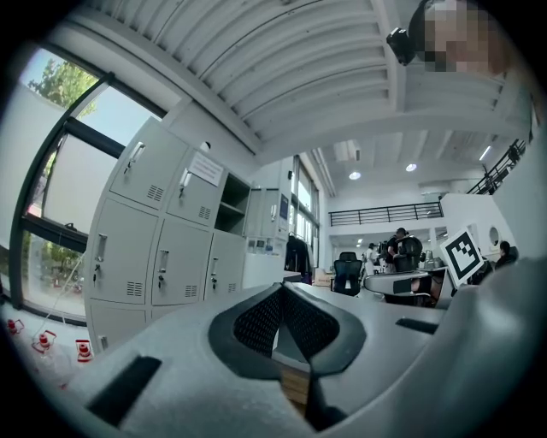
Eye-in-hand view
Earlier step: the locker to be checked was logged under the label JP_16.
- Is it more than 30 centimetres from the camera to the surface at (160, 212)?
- yes
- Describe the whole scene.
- A fisheye view shows a gripper in the foreground inside a bright, white room with a ribbed ceiling. Lockers and tall windows are on the left, and some containers with red tops sit at the lower left. Further back there are chairs, people and a railing on an upper level, while a person with a blurred face is at the upper right.
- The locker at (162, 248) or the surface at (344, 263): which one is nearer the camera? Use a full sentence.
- Comparing the locker at (162, 248) and the surface at (344, 263), the smaller distance from the camera belongs to the locker at (162, 248).
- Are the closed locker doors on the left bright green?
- No, the locker doors are a pale grey or white colour.
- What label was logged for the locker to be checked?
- JP_16
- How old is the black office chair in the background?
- Can't tell from the photo.
